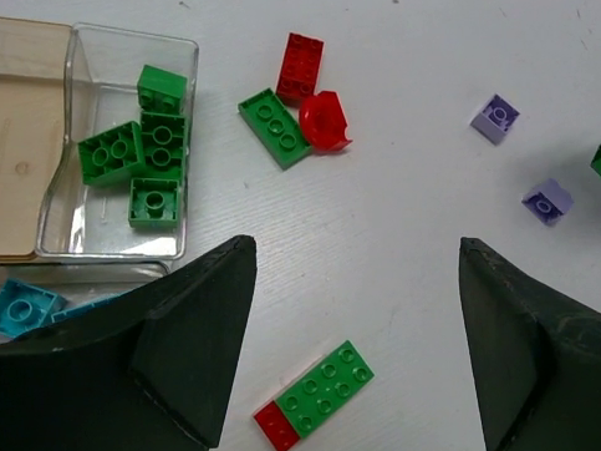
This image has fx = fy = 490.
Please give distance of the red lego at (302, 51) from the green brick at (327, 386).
27.4 cm.

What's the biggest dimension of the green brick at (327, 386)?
6.2 cm.

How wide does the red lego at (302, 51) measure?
3.0 cm.

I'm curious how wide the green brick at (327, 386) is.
3.2 cm.

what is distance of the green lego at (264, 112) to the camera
41.0 cm.

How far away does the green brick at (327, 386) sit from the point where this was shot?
33.0 cm.

